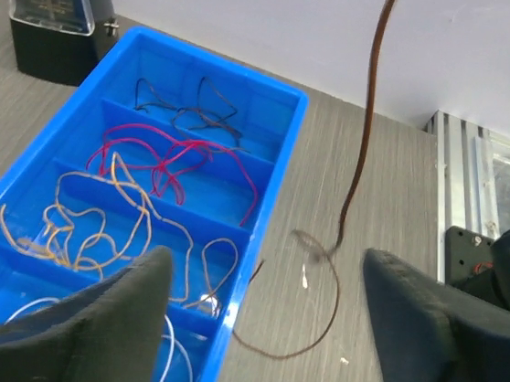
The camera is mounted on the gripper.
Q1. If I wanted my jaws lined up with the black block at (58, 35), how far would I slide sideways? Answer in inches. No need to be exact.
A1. left: 9 inches

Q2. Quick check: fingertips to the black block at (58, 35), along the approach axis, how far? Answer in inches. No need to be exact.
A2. 13 inches

